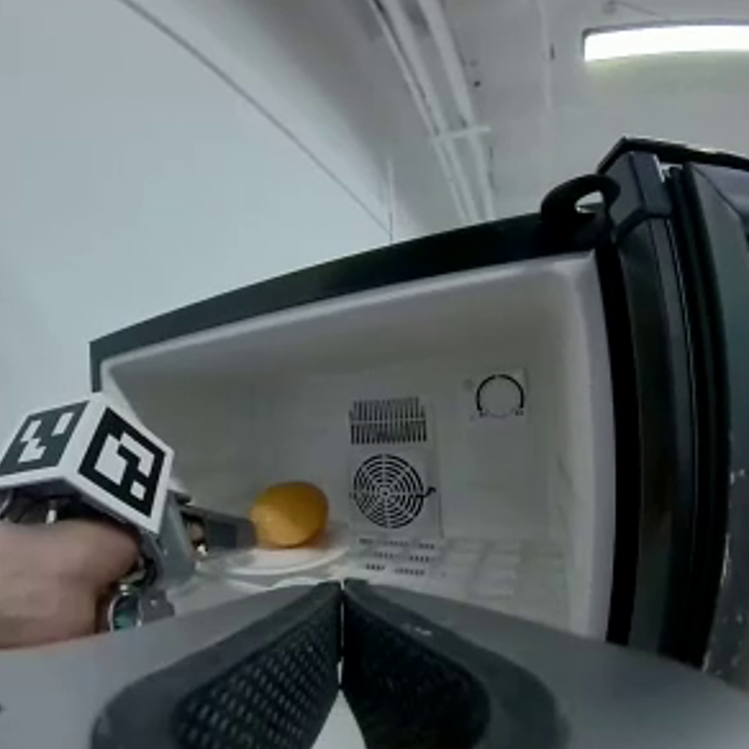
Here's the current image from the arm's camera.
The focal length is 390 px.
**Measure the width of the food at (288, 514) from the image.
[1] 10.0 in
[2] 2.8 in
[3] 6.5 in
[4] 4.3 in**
[2] 2.8 in

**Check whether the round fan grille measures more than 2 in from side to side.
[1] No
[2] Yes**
[2] Yes

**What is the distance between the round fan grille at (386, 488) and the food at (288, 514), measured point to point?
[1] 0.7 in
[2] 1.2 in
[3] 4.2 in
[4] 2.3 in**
[3] 4.2 in

